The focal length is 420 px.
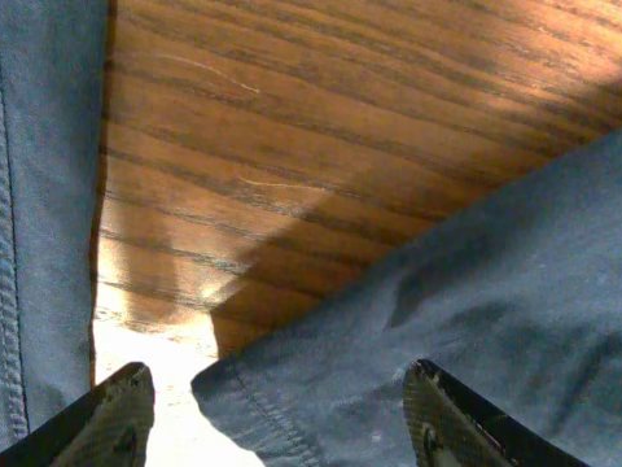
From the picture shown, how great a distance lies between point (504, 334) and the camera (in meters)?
0.123

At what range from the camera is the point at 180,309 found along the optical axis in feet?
0.359

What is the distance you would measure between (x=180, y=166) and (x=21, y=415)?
0.240 feet

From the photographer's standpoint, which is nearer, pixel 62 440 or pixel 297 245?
pixel 62 440

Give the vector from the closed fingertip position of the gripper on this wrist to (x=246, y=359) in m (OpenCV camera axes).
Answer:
(-0.009, -0.001, 0.015)

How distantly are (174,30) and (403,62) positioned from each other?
0.053 m

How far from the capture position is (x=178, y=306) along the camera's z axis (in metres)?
0.109

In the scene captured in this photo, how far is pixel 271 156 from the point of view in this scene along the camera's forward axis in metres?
0.101

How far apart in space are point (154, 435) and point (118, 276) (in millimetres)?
51

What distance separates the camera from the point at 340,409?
0.120 meters

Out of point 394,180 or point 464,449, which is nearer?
point 464,449

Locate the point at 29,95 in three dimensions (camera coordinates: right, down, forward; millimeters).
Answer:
(-55, -27, 78)

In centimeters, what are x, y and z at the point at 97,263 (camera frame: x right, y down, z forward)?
(-5.4, 0.8, 10.2)

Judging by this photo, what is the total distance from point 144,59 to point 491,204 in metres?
0.091

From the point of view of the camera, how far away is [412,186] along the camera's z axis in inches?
4.30

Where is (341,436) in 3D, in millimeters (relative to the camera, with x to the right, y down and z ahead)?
(9, 59, 123)

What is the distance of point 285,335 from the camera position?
0.110 meters

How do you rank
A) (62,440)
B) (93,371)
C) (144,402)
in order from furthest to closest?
1. (93,371)
2. (144,402)
3. (62,440)

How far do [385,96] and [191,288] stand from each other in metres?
0.068

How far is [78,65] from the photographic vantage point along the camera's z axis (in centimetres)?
8.2

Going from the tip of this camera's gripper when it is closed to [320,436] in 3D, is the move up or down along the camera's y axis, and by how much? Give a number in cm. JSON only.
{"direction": "down", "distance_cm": 2.5}

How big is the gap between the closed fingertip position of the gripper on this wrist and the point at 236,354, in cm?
2.1

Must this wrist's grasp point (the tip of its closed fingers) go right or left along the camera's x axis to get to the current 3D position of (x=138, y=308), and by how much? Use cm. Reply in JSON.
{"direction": "left", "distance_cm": 3.8}

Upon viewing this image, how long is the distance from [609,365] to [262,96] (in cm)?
12.8

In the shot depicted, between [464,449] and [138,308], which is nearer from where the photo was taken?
[464,449]

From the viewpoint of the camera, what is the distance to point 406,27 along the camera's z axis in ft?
0.320

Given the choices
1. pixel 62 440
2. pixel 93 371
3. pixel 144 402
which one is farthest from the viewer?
pixel 93 371
